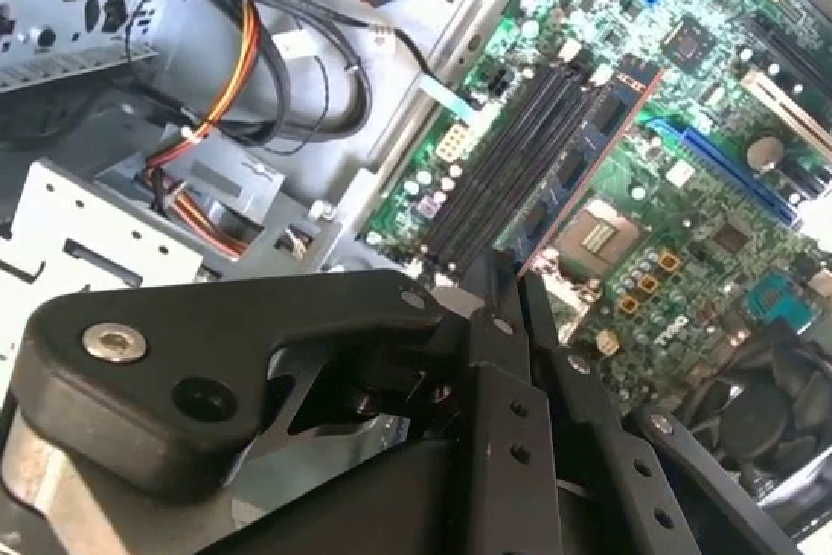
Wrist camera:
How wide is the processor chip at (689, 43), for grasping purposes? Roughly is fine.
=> approx. 24 millimetres
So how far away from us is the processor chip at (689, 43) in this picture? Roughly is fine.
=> approx. 315 millimetres
